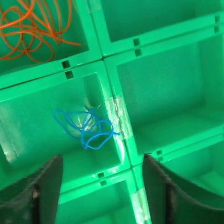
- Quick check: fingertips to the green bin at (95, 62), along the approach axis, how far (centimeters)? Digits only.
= 9.9
